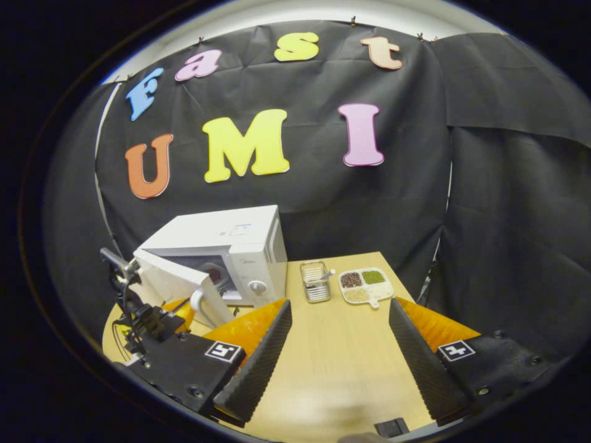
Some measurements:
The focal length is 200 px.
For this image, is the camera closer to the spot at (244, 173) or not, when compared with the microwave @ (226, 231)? nope
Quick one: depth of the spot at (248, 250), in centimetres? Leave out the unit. 41.7
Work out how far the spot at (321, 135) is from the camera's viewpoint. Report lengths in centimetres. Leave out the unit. 71.9
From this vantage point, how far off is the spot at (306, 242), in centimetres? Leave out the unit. 88.8
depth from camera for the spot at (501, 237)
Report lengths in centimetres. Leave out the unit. 44.9
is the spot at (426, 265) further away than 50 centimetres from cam yep
